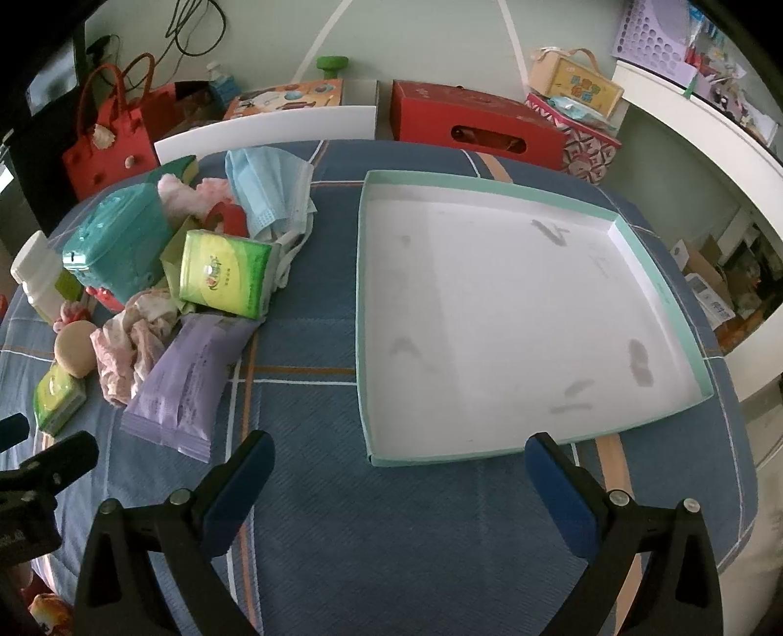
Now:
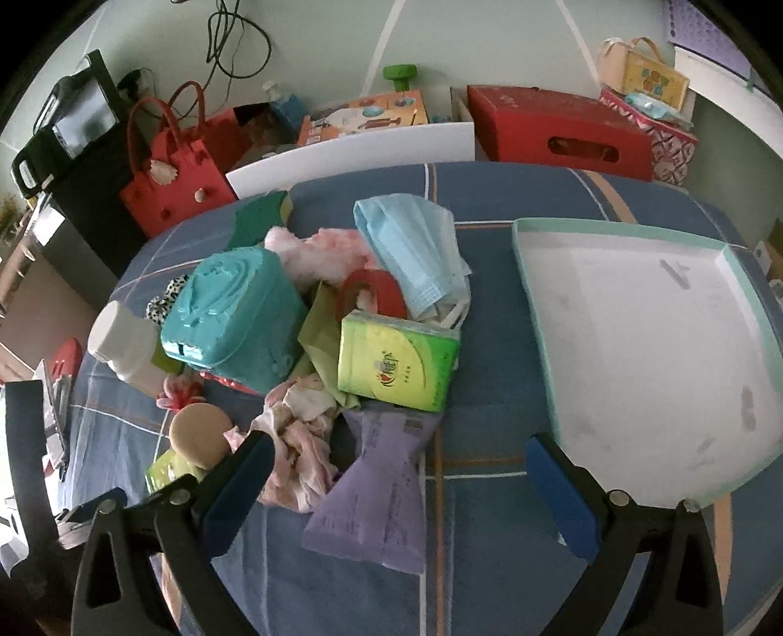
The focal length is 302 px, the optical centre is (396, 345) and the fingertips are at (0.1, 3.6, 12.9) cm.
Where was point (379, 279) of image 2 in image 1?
[230, 210]
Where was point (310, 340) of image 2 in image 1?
[169, 259]
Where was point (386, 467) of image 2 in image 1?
[190, 349]
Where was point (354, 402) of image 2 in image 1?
[190, 309]
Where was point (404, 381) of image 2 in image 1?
[225, 284]
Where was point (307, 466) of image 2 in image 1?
[139, 357]
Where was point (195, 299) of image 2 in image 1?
[92, 220]
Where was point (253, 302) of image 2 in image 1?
[126, 217]
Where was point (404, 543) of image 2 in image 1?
[192, 422]
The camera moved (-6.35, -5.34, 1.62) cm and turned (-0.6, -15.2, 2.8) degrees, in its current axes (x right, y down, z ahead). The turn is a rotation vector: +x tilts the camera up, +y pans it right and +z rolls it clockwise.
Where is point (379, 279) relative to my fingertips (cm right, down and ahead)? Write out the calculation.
Same point in image 1: (230, 210)
Lens distortion: too large to triangulate
Depth by eye ≈ 18.6 cm
Right of the camera = (x - centre x) × depth / focal length = (379 - 396) × 18.6 / 302 = -1.0 cm
Down from the camera = (y - centre y) × depth / focal length = (279 - 345) × 18.6 / 302 = -4.1 cm
Offset = (right, down, depth) - fingertips = (-1.0, -4.1, 18.6) - (0.1, 3.6, 12.9) = (-1.1, -7.7, 5.7) cm
Between the fingers? no
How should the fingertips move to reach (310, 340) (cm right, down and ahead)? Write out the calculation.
Same point in image 1: (169, 259)
Lens distortion: too large to triangulate
Depth by eye ≈ 18.1 cm
Right of the camera = (x - centre x) × depth / focal length = (310 - 396) × 18.1 / 302 = -5.2 cm
Down from the camera = (y - centre y) × depth / focal length = (340 - 345) × 18.1 / 302 = -0.3 cm
Offset = (right, down, depth) - fingertips = (-5.2, -0.3, 18.1) - (0.1, 3.6, 12.9) = (-5.3, -3.9, 5.2) cm
Between the fingers? no
